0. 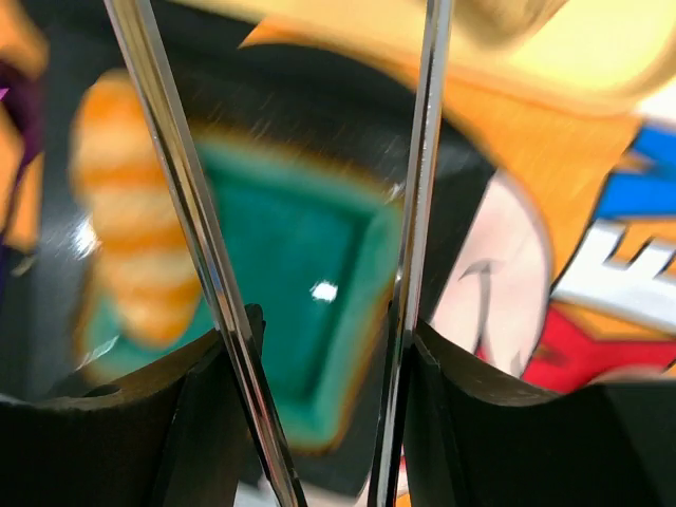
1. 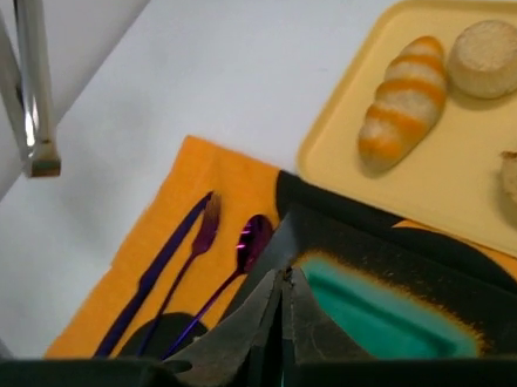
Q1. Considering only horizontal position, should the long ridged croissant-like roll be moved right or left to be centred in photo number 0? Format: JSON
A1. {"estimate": "right"}

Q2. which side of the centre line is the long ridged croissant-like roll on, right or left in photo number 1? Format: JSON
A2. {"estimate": "right"}

